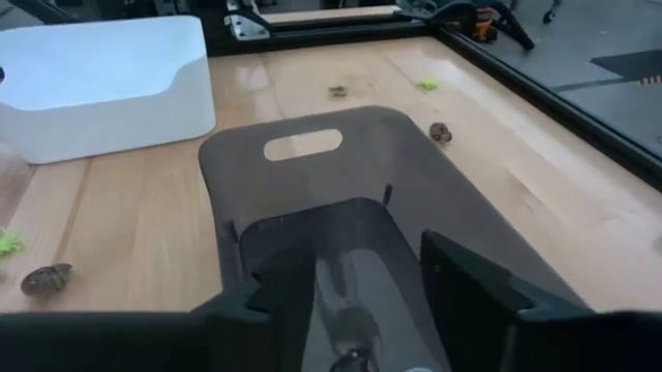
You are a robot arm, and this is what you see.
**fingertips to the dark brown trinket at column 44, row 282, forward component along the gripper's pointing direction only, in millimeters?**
Around 80 millimeters to go.

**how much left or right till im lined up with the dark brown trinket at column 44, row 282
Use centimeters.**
Should be 19.3 centimeters left.

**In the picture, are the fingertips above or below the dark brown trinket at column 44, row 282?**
The fingertips appear above the dark brown trinket at column 44, row 282 in the picture.

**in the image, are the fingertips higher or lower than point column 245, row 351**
In the image, the fingertips appear higher than point column 245, row 351.

